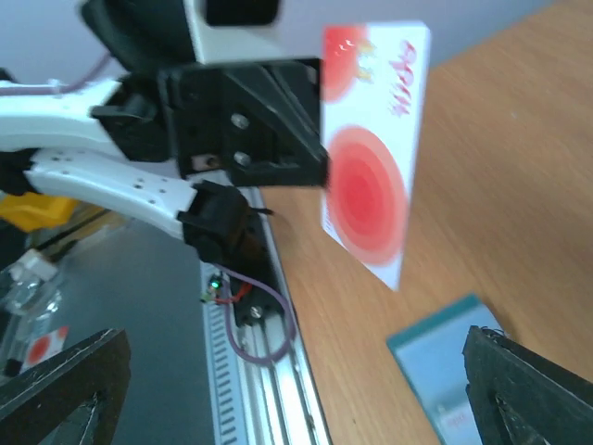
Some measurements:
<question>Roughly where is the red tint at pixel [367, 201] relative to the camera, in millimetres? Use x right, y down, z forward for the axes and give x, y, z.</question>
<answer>(26, -6, 128)</answer>
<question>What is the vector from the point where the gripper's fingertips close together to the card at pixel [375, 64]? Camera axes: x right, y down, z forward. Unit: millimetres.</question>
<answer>(23, -79, 10)</answer>
